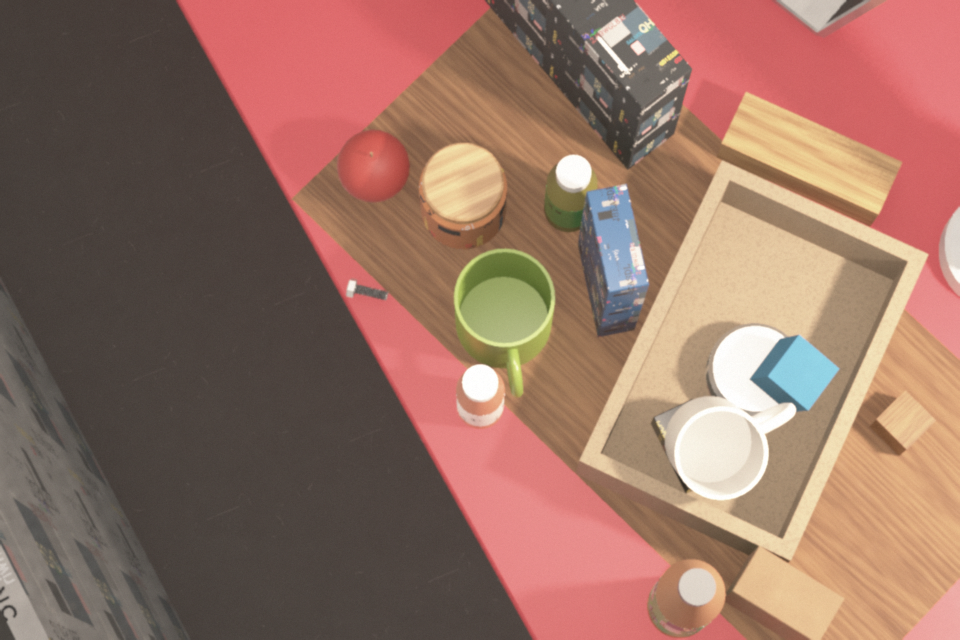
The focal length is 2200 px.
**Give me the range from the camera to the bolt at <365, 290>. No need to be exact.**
2.0 m.

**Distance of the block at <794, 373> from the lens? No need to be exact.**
1.9 m.

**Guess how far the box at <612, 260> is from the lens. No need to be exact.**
1.8 m.

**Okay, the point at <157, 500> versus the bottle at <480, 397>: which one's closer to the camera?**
The bottle at <480, 397>.

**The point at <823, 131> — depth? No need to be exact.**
2.0 m.

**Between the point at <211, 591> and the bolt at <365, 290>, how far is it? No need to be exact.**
0.7 m.

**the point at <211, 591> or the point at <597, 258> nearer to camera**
The point at <597, 258>.

